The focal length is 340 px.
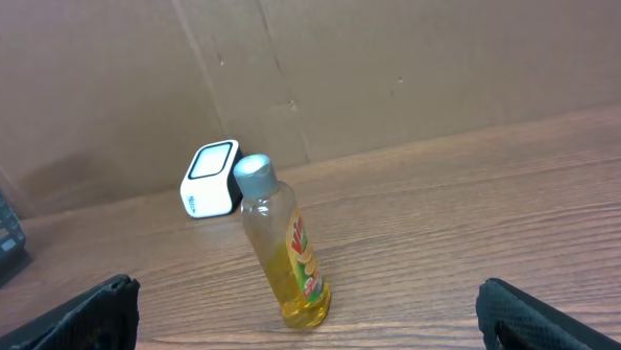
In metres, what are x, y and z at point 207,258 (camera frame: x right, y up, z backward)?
(-0.141, -0.114, -0.467)

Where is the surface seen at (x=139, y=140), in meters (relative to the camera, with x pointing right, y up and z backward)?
(-0.356, 0.072, -0.707)

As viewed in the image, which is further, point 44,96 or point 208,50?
point 44,96

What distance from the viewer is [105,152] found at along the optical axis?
2.419ft

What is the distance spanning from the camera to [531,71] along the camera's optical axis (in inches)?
20.60

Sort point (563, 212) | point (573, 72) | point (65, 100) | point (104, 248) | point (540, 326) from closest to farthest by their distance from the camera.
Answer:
point (540, 326), point (563, 212), point (573, 72), point (104, 248), point (65, 100)

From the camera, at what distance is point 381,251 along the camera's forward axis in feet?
1.25

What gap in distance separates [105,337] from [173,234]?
51.3cm

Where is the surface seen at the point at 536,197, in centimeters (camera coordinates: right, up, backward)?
(26.0, -2.6, -38.1)

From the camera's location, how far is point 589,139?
455mm

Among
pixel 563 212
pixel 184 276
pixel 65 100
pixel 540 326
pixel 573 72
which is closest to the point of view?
pixel 540 326

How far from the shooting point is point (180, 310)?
0.39 meters

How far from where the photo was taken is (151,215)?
2.152ft

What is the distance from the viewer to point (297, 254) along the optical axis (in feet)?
0.95

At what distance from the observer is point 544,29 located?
49.5cm

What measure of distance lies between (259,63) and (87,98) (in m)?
0.38

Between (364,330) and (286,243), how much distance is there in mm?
104

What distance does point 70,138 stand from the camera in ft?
2.42

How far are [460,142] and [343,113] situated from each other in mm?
204

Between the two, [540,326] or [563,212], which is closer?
[540,326]

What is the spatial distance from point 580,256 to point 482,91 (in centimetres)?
33.1

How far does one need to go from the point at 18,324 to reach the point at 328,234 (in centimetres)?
43.1

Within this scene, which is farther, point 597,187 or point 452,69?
point 452,69
